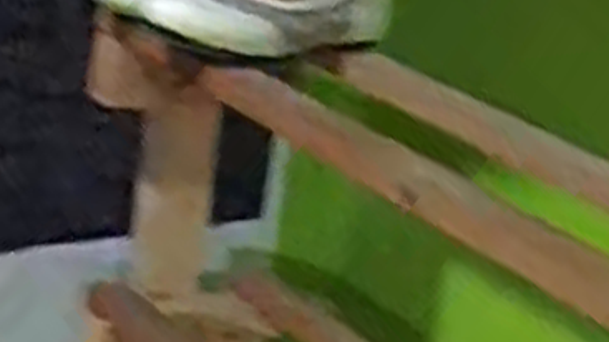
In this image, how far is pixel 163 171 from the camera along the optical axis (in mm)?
1060

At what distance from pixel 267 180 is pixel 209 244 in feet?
0.28

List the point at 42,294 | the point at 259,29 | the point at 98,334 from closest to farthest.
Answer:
the point at 259,29
the point at 98,334
the point at 42,294

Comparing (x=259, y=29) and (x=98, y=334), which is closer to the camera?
(x=259, y=29)

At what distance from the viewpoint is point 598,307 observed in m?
1.21

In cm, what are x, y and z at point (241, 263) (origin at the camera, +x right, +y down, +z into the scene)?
(-6.6, 9.6, 124.0)

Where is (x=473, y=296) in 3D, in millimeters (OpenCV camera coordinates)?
(170, 126, 1196)

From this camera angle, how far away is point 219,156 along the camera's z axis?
1085 mm

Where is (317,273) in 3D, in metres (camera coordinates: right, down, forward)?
(0.015, 0.113, 1.311)

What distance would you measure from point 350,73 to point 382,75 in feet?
0.11

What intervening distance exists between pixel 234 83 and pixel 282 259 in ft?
1.20

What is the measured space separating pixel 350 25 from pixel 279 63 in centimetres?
6.6

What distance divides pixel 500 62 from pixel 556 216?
6.40 inches

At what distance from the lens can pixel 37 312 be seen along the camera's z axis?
3.634 feet

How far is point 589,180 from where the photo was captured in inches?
44.88

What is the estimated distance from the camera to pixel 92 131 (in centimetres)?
119.0

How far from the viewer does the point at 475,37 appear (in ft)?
3.64

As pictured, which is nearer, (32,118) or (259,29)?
(259,29)

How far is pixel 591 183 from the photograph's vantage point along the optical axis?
1.14 meters

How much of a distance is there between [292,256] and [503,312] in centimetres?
23.1

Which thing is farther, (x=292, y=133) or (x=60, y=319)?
(x=60, y=319)

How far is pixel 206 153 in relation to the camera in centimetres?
106.2

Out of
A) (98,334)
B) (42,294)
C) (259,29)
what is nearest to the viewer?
(259,29)
